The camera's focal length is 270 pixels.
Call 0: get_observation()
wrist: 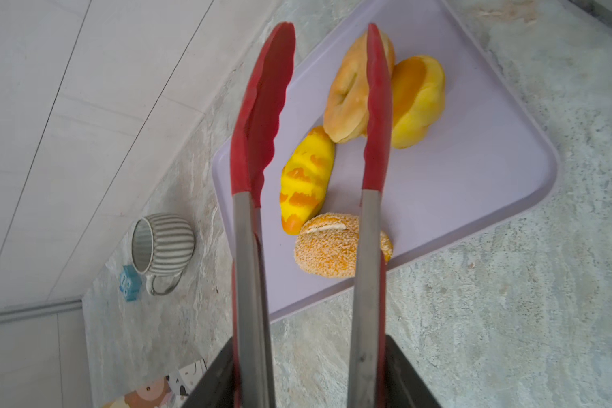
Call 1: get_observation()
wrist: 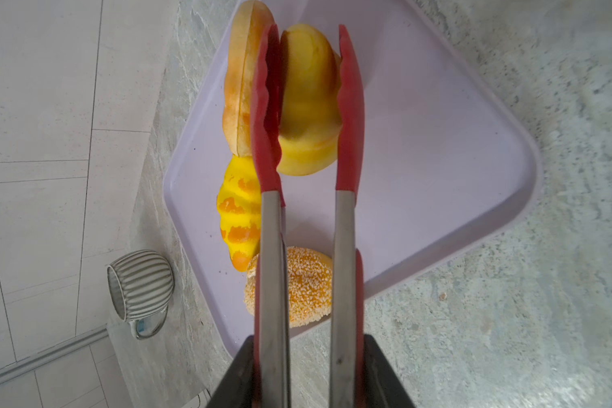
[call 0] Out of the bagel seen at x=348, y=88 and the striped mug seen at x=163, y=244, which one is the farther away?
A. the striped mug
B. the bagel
A
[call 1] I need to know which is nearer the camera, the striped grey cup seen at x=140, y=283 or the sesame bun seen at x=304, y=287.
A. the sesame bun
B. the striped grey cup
A
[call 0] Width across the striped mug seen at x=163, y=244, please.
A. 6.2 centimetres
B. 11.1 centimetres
B
